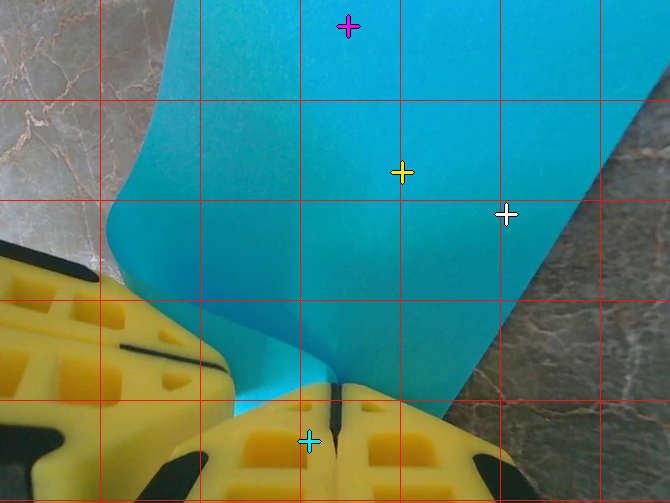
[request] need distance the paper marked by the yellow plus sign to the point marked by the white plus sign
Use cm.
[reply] 1.9 centimetres
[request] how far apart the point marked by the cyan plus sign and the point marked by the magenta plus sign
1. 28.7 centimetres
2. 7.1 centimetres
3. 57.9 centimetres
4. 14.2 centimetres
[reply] 2
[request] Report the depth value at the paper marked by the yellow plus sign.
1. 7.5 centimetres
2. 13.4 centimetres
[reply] 1
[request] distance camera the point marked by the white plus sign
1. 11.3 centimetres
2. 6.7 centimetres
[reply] 2
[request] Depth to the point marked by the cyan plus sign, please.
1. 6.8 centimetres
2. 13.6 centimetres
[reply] 1
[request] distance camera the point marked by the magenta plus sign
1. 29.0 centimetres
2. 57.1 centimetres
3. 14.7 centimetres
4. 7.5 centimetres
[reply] 4
